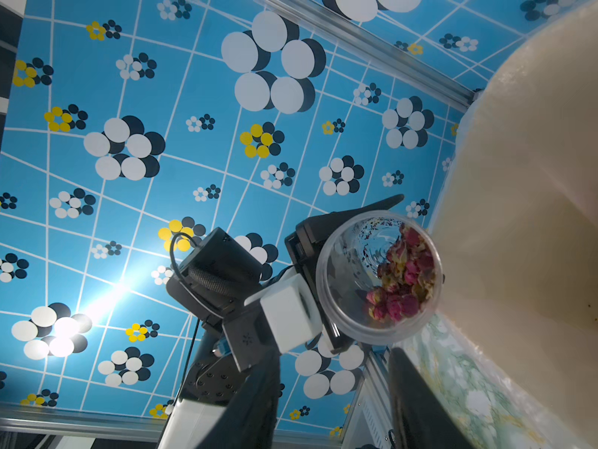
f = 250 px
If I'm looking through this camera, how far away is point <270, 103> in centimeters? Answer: 59.9
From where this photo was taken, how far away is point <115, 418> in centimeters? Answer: 73.3
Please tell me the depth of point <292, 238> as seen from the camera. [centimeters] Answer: 22.8
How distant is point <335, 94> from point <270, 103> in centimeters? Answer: 15.9
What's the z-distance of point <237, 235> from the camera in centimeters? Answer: 65.8
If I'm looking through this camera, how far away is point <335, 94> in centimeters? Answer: 60.3
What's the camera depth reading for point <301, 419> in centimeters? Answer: 76.7
